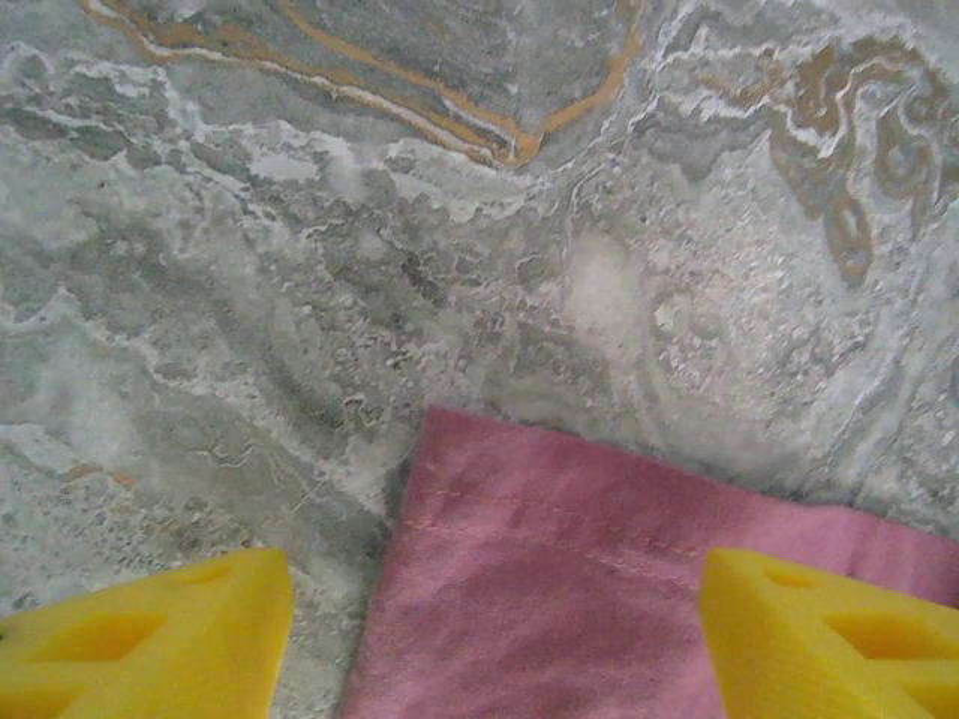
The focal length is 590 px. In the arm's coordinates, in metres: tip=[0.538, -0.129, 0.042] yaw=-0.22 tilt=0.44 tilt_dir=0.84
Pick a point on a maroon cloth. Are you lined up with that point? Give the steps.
Maroon cloth: at (534, 595)
Spot straight below the gripper: (473, 539)
Error right in the picture ≈ 0.013 m
Error up in the picture ≈ -0.012 m
Picture right, in the arm's axes = (cos(yaw), sin(yaw)) = (cos(-0.22), sin(-0.22)) = (0.976, -0.218)
Picture up, in the arm's axes = (-sin(yaw), cos(yaw)) = (0.218, 0.976)
Move = error right × picture right + error up × picture up = 0.013 × (0.976, -0.218) + (-0.012) × (0.218, 0.976) = (0.010, -0.015) m
Target = tip + move = (0.538, -0.129) + (0.010, -0.015) = (0.548, -0.144) m
Distance to move = √(0.010² + (-0.015)²) = 0.018 m
Lined up (within 0.02 m)? 0.018 < 0.02, so yes
